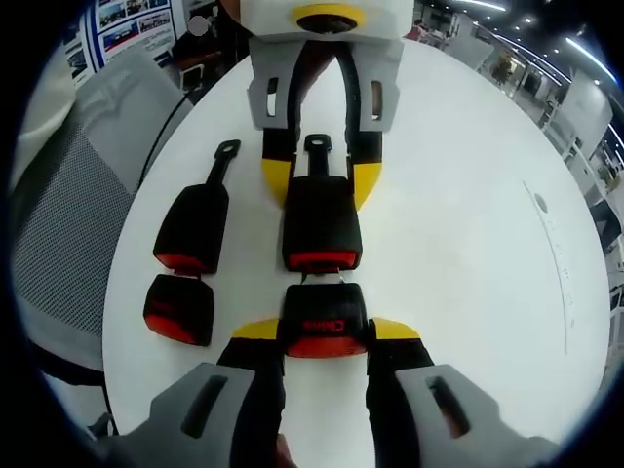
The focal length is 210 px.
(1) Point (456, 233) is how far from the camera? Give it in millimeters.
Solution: around 172 mm
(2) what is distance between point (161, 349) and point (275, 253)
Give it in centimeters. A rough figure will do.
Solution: around 13 cm
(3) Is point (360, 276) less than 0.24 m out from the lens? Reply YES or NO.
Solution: YES
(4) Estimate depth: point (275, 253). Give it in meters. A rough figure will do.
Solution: around 0.16 m
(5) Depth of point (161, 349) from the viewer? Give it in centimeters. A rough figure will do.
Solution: around 11 cm
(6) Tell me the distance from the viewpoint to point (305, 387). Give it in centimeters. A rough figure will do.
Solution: around 11 cm
